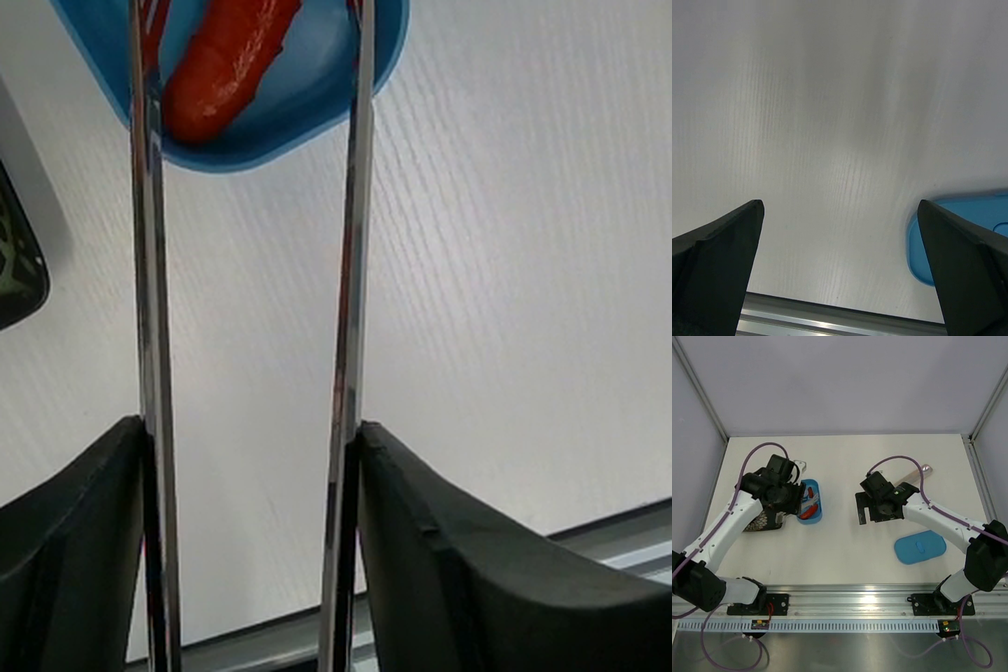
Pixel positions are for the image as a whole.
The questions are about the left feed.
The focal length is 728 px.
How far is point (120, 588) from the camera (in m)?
0.107
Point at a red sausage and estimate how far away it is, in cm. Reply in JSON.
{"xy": [245, 8], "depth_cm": 23.7}
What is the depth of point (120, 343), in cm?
31.2
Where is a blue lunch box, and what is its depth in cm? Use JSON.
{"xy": [310, 101], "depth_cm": 26.5}
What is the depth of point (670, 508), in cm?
35.8
